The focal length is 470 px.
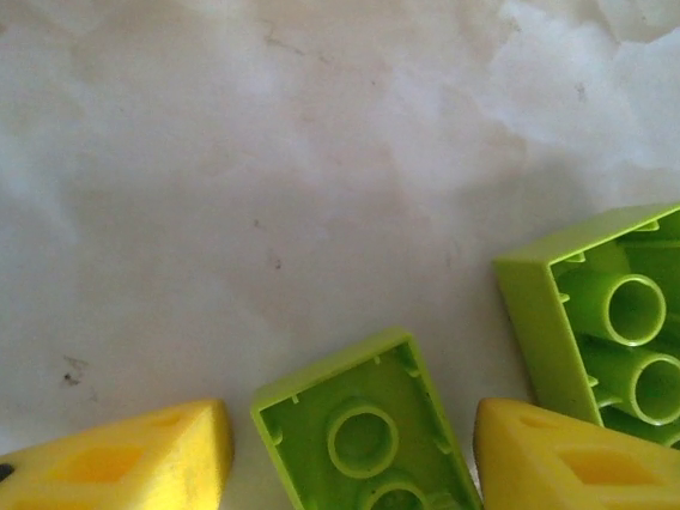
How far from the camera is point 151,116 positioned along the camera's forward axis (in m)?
0.091

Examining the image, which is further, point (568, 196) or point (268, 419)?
point (568, 196)

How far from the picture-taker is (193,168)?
0.302 feet

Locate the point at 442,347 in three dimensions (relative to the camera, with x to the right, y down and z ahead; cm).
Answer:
(2.2, 2.0, 10.1)

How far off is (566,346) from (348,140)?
5.7 centimetres

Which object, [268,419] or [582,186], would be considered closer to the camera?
[268,419]

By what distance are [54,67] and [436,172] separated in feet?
0.254

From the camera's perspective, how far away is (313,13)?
9.5cm

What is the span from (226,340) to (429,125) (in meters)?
0.061

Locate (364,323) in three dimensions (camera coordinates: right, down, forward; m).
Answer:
(0.005, 0.014, 0.098)

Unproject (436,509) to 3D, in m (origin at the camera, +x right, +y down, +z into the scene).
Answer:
(0.019, 0.050, 0.092)

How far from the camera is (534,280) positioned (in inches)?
3.36

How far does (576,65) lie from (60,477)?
124mm

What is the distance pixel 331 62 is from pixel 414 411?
2.84 inches

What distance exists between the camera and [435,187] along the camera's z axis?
100 mm

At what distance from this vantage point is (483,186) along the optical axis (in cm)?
10.2

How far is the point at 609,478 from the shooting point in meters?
0.071

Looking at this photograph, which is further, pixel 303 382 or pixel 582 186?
pixel 582 186

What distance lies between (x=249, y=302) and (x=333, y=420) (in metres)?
0.028

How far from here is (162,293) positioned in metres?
0.092

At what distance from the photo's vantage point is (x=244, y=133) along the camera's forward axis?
0.094m
